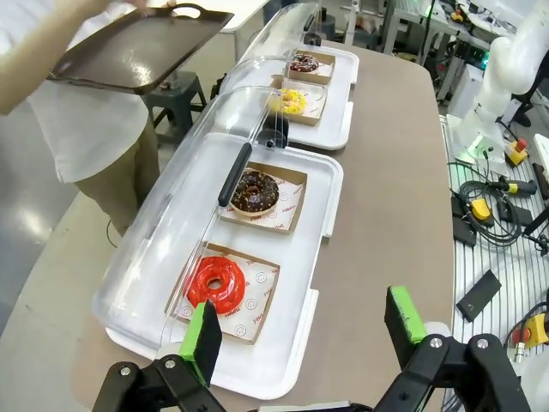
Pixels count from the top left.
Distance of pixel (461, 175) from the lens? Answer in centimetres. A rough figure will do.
84 centimetres.
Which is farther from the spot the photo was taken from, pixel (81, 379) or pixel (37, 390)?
Pixel (37, 390).
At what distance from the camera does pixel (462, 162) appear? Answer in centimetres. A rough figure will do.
87 centimetres.
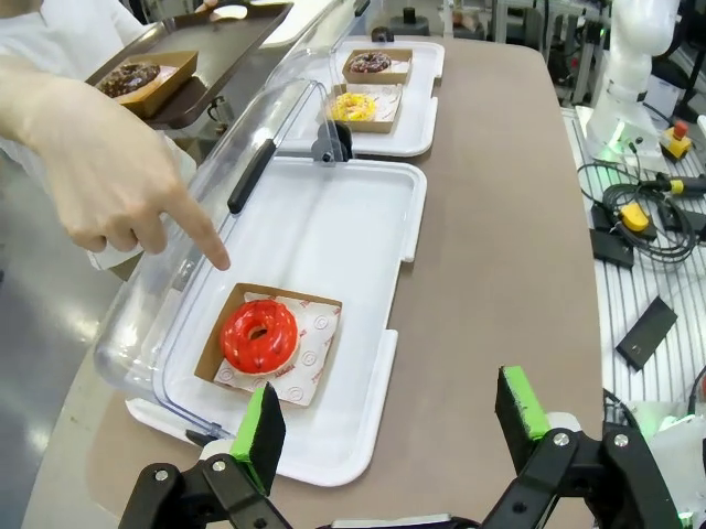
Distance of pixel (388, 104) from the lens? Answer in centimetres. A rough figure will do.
71 centimetres.
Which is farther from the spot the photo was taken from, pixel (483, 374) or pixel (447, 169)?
Pixel (447, 169).
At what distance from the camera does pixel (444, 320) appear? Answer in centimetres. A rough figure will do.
49 centimetres.
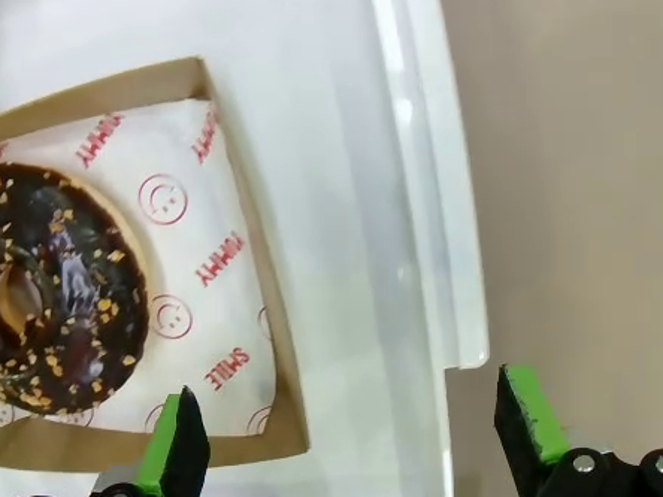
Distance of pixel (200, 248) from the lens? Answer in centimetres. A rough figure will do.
18 centimetres.
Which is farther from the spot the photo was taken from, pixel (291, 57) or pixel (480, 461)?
Pixel (480, 461).
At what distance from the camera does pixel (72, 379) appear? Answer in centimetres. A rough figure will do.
17 centimetres.
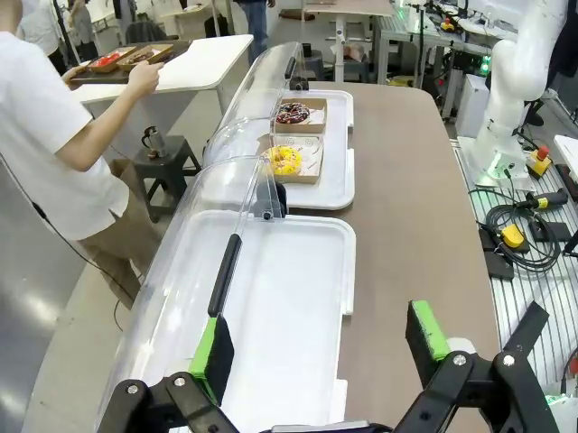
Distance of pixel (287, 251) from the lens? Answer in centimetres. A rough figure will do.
57 centimetres.
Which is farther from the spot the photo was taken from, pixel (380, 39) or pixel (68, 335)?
Pixel (380, 39).
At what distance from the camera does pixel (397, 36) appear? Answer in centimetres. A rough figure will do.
183 centimetres.
